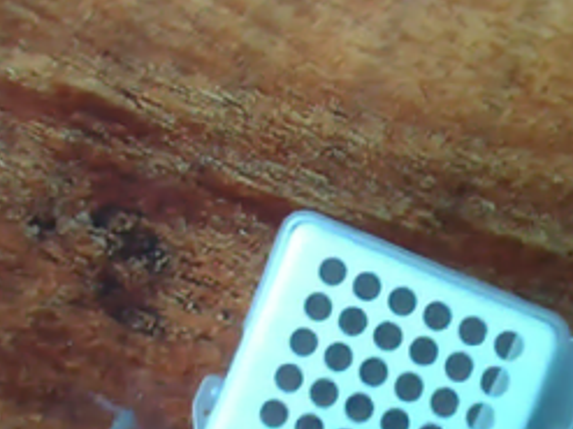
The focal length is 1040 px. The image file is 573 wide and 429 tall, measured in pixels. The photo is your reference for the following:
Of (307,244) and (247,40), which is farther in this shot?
(247,40)

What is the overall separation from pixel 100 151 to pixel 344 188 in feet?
0.269

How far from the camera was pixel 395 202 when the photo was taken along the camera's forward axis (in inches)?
13.67

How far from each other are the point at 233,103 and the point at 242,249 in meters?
0.049

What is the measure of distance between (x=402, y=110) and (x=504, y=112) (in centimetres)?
3.4

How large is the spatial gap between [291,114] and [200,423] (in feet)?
0.347

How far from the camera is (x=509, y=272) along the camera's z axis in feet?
1.135

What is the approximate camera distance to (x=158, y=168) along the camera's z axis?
0.347m

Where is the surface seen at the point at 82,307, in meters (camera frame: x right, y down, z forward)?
(-0.067, 0.030, 0.343)

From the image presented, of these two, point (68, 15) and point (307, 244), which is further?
point (68, 15)

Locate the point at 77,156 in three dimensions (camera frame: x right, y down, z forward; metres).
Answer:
(-0.070, -0.019, 0.347)

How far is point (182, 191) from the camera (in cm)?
34.7

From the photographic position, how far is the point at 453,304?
0.290 metres

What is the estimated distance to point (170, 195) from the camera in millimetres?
347

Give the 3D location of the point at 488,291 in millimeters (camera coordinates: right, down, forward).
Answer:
(56, 21, 291)

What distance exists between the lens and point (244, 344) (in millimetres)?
290

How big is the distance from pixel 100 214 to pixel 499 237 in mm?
132

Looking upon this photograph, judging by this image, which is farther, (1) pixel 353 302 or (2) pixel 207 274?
(2) pixel 207 274

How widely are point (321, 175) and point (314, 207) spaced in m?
0.011

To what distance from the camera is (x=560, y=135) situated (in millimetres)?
350

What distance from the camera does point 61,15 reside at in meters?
0.350
